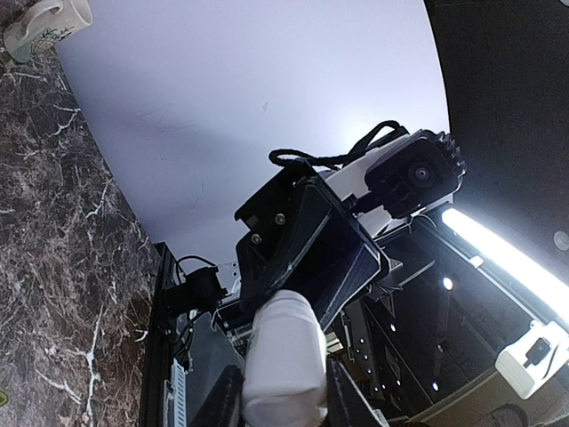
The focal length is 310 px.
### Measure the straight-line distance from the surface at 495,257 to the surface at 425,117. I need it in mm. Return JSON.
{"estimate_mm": 452}

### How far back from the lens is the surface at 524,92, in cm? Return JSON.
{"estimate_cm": 172.4}

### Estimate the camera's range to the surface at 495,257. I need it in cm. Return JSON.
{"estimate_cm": 60.7}

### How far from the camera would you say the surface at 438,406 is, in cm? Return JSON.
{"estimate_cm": 190.4}

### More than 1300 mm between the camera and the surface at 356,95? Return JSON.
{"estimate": false}

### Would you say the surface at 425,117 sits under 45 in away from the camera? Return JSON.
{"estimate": true}

